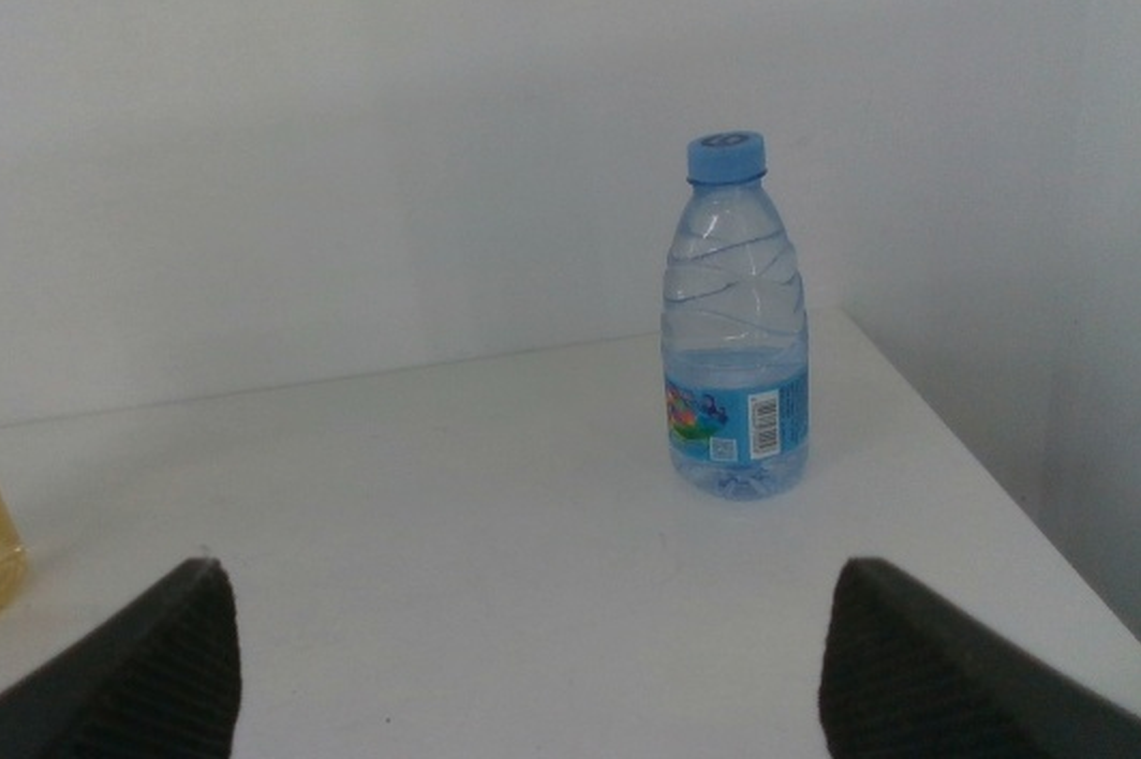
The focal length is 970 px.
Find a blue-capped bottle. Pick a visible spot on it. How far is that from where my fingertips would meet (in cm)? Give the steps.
Where the fingertips would meet: at (534, 629), depth ≈ 11.9 cm
Blue-capped bottle: at (734, 322), depth ≈ 41.2 cm
Ahead = object depth − fingertip depth = 41.2 − 11.9 = 29.3 cm
Right of the fingertips ≈ 10.1 cm
Down from the fingertips ≈ -5.2 cm
Total distance = √(ahead² + right² + down²) = √(29.3² + 10.1² + (-5.2)²) = 31.4 cm
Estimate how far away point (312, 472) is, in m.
0.53
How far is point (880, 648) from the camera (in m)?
0.10
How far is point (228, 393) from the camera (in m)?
0.66
